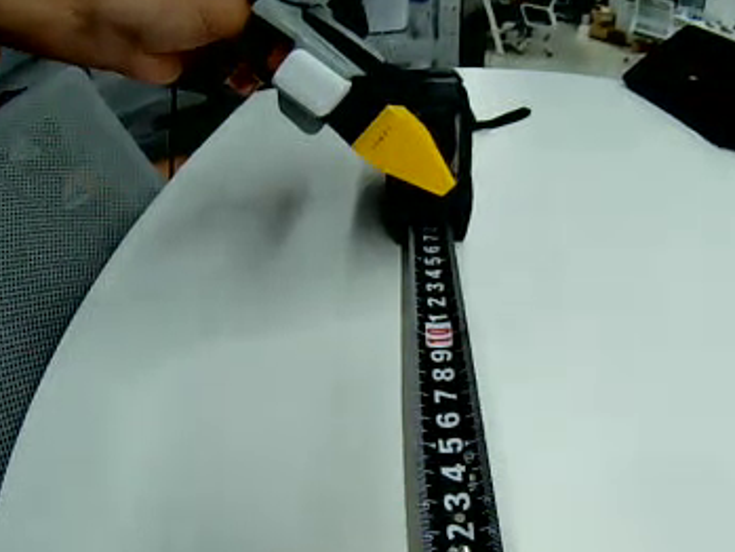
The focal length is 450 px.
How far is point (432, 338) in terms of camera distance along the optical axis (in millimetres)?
170

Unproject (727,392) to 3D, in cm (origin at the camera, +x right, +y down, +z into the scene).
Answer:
(15.5, 4.7, 14.3)

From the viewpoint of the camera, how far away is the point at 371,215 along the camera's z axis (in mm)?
276

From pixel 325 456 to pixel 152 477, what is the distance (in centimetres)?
7.6

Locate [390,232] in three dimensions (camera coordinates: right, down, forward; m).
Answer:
(0.013, -0.025, 0.258)

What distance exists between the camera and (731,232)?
0.765 feet

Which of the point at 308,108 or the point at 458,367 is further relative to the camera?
the point at 308,108

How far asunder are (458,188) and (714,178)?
0.262 metres

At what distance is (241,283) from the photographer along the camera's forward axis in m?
0.242

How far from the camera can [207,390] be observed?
0.186 m

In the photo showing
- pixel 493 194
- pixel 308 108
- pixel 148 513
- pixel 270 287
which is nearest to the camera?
pixel 148 513

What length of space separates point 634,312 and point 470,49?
3866mm

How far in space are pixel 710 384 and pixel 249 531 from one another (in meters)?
0.199

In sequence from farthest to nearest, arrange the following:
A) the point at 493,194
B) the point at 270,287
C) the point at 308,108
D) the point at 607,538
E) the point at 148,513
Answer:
the point at 493,194 > the point at 270,287 > the point at 308,108 > the point at 148,513 > the point at 607,538

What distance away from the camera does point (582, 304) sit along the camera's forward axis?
195mm

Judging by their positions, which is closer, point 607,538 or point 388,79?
point 607,538

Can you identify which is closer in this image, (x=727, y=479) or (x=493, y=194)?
(x=727, y=479)

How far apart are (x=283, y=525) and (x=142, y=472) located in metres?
0.070

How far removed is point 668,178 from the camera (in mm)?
294

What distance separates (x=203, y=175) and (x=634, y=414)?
1.213 ft

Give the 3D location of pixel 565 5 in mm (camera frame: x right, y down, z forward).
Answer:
(2052, -3329, 4210)

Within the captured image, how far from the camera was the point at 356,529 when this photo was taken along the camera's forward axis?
130 millimetres

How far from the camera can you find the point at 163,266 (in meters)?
0.271
